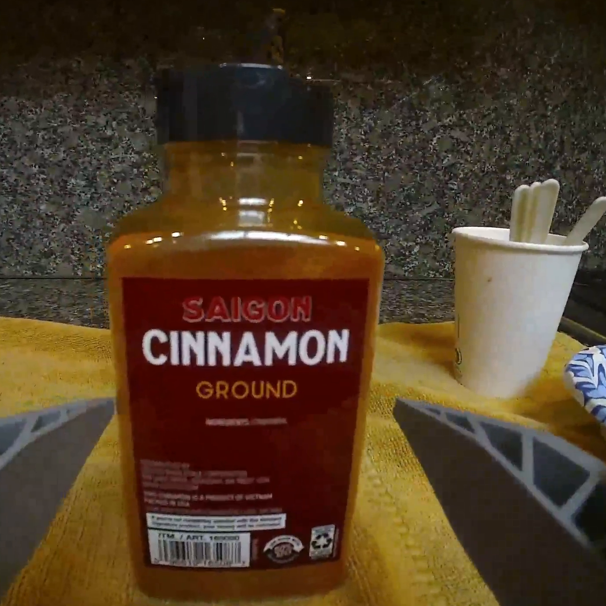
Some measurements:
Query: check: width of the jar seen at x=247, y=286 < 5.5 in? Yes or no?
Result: Yes.
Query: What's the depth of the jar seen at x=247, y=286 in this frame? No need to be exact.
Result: 4 in.
